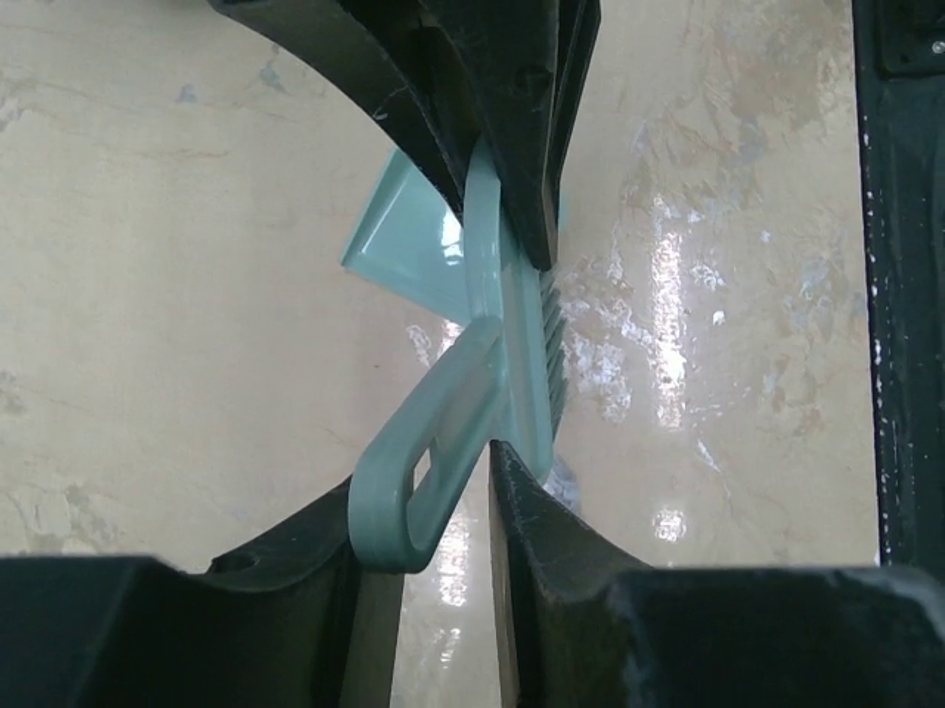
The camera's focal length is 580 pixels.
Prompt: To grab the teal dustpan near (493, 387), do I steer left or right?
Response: right

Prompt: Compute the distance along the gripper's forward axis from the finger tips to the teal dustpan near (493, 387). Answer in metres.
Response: 0.011 metres more.

